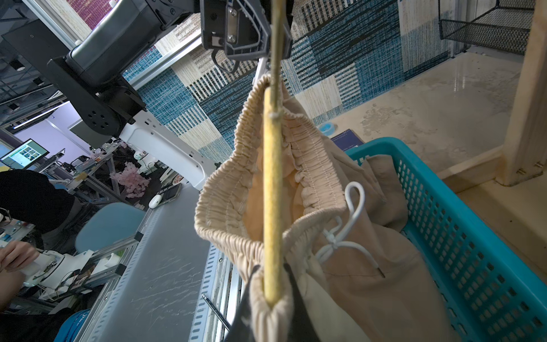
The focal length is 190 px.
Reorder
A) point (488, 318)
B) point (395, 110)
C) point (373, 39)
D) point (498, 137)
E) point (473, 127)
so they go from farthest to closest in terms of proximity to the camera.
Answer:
point (373, 39) → point (395, 110) → point (473, 127) → point (498, 137) → point (488, 318)

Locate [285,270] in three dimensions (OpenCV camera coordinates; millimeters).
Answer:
(6, 35, 72)

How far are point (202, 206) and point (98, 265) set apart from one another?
95.7 centimetres

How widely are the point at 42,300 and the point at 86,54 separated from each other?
967 millimetres

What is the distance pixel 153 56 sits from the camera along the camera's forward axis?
0.610 m

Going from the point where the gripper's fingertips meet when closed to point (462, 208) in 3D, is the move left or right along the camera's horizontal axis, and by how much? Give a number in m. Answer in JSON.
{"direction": "right", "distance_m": 0.214}

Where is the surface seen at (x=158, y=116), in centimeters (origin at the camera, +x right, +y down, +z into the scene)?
(-42.7, -18.9, 73.5)

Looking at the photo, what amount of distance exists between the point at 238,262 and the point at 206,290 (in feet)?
1.438

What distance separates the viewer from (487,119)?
38.7 centimetres

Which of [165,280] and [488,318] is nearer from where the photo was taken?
[488,318]

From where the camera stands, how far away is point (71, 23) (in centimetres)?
56.0

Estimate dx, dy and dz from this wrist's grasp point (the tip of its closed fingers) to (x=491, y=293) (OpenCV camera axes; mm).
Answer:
(223, 67, 99)

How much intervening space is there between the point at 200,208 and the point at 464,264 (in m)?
0.298

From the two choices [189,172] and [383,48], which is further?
[383,48]

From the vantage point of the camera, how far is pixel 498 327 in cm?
19.4

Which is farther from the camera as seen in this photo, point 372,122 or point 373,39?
point 373,39

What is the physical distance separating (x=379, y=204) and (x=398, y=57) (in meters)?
0.560

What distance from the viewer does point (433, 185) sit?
24.5 cm

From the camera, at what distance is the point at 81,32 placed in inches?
22.59

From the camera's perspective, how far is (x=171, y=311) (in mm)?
457

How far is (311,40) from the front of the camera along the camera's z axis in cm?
59.8

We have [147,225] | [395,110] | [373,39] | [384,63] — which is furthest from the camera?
[147,225]

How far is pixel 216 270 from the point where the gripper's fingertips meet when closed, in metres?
0.438

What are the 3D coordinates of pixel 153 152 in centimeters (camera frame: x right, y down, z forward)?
(-25.3, -3.4, 41.5)

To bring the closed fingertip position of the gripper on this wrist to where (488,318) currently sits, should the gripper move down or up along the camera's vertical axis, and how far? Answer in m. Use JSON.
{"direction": "down", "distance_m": 0.097}

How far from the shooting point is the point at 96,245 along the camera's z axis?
118.2 cm

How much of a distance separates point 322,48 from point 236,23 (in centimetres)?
49.7
